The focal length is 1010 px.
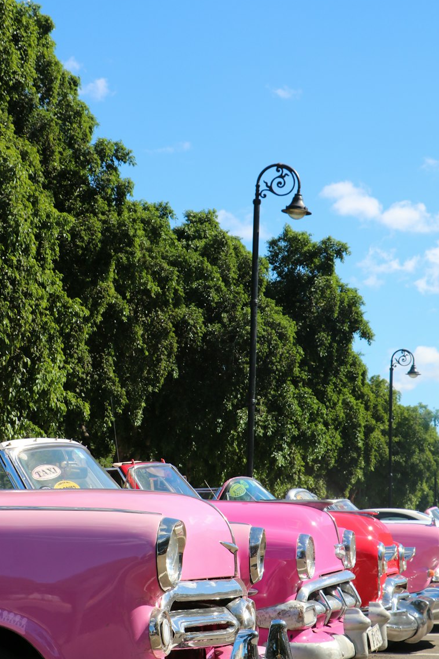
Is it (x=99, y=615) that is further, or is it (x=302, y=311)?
(x=302, y=311)

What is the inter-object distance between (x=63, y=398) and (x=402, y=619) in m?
9.21

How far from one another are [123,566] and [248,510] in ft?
11.1

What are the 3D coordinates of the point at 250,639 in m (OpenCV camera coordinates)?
(0.14, 1.44, 4.64)

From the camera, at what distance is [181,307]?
88.8 ft

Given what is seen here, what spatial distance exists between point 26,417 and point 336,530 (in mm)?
9882

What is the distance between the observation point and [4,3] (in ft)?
57.1

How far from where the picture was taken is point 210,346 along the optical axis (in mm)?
29238

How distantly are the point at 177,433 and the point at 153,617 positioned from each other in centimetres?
2475

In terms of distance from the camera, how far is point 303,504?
8.66 meters

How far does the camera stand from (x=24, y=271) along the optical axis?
52.6 feet

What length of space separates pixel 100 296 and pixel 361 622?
14582 millimetres

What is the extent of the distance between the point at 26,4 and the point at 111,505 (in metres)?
20.1

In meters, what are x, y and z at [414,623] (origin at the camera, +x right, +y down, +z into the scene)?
(1.94, 2.93, 9.94)

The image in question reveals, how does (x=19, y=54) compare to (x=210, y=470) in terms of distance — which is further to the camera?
(x=210, y=470)

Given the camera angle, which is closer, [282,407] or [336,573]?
[336,573]

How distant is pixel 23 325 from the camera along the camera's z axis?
622 inches

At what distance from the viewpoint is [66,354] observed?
20.0 m

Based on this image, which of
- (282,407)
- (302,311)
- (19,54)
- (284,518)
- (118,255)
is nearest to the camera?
(284,518)

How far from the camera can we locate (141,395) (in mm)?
24199

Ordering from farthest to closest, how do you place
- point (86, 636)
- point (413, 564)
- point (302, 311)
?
point (302, 311)
point (413, 564)
point (86, 636)

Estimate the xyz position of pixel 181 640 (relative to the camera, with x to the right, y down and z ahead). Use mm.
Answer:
(-165, 1343, 4308)

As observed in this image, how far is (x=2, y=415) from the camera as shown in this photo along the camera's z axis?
1629 centimetres
